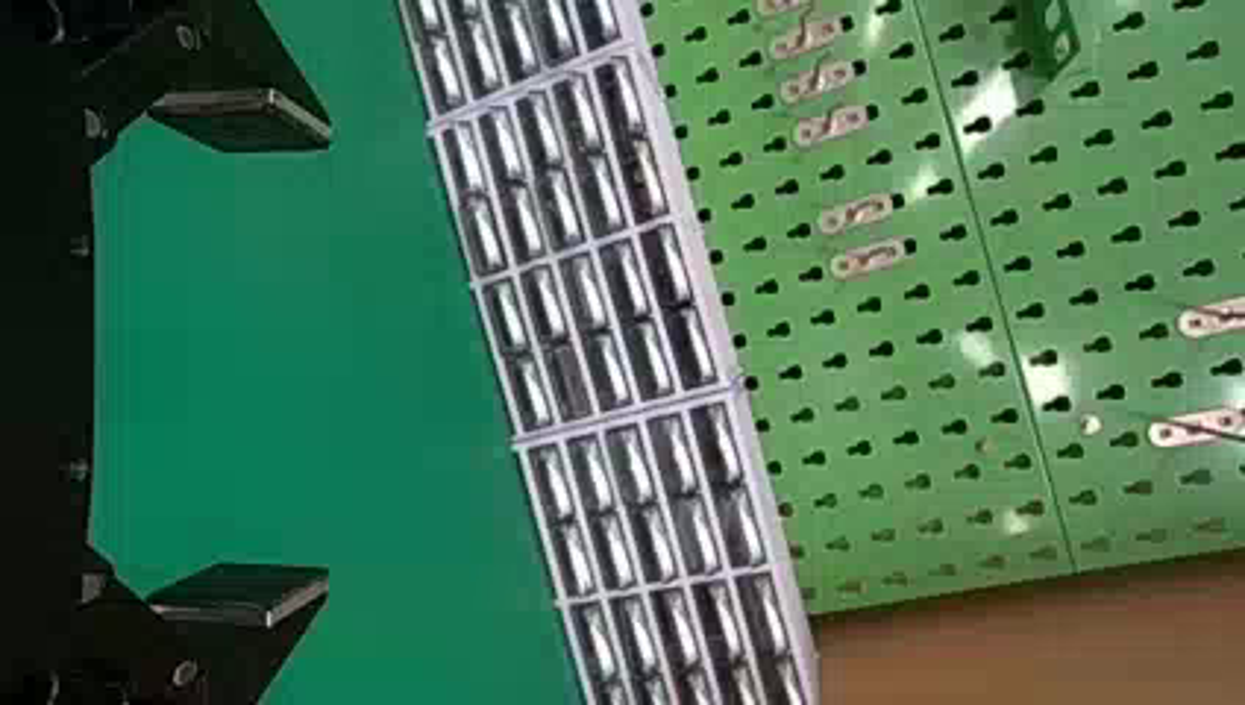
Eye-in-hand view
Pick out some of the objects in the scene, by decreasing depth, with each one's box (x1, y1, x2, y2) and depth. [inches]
green metal pegboard: [646, 0, 1245, 611], 26.0 in
white grid tray: [399, 0, 819, 705], 23.9 in

